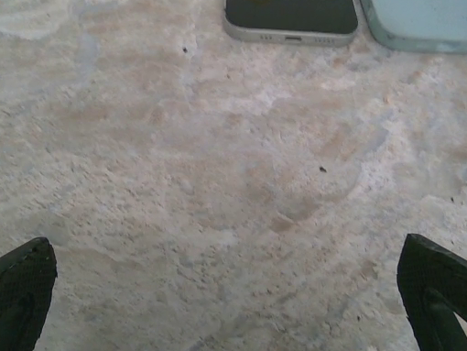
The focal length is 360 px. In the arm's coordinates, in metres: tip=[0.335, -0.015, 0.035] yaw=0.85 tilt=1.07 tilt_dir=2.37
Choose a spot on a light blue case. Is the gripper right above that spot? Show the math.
Light blue case: pixel (427, 2)
Going straight down, the gripper lands at: (218, 280)
Offset right in the picture ≈ 0.123 m
Offset up in the picture ≈ 0.153 m
Picture right, in the arm's axes = (cos(yaw), sin(yaw)) = (cos(0.85), sin(0.85)) = (0.660, 0.751)
Picture up, in the arm's axes = (-sin(yaw), cos(yaw)) = (-0.751, 0.660)
Move = offset right × picture right + offset up × picture up = 0.123 × (0.660, 0.751) + 0.153 × (-0.751, 0.660) = (-0.034, 0.193) m
Target = tip + move = (0.335, -0.015) + (-0.034, 0.193) = (0.301, 0.178) m
Length of the move = √((-0.034)² + 0.193²) = 0.196 m
Lined up (within 0.02 m)? 0.196 ≥ 0.02, so no
